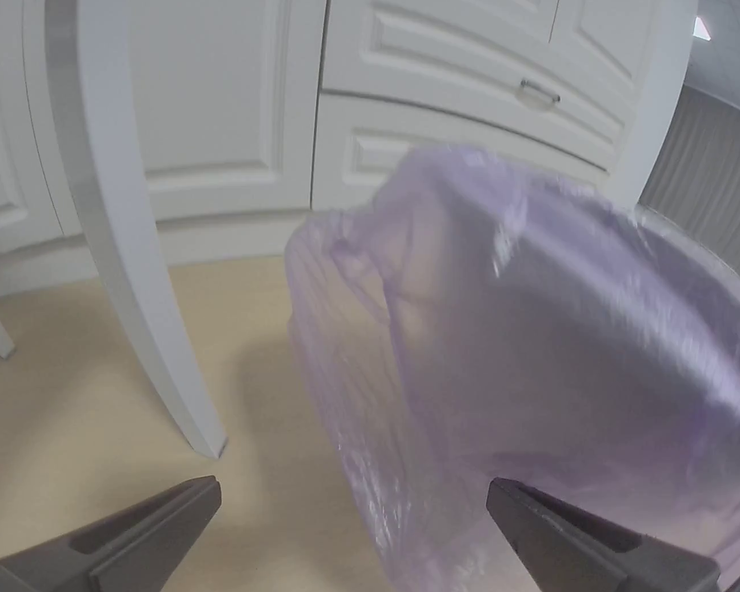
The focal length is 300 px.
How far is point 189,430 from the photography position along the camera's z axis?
188mm

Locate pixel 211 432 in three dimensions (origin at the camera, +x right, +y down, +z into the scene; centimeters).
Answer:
(-12.8, 10.7, 20.2)

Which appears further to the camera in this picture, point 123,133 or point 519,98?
point 519,98

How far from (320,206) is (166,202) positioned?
0.238 meters

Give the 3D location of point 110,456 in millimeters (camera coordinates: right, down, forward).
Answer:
(-237, 138, 184)

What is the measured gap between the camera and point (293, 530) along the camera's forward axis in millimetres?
179

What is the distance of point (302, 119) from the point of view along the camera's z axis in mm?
387

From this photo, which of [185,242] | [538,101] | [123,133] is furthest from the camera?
[538,101]

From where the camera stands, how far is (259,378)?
0.291m

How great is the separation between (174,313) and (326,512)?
0.614 ft

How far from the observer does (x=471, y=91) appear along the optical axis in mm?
435

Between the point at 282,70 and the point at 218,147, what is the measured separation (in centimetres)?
13.6

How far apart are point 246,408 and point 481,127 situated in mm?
568

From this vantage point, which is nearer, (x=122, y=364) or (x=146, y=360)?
(x=146, y=360)

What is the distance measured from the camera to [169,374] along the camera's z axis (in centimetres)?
14.8

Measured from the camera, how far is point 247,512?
18.2cm

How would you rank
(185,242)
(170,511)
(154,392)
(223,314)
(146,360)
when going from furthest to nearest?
(185,242), (223,314), (154,392), (146,360), (170,511)

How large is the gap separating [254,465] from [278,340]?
0.158 m

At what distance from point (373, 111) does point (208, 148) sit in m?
0.242

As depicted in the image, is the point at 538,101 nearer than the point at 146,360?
No

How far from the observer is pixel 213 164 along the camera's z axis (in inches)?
14.75

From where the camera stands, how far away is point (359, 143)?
17.25 inches

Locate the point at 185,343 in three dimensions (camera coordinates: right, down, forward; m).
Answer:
(-0.111, 0.026, 0.157)
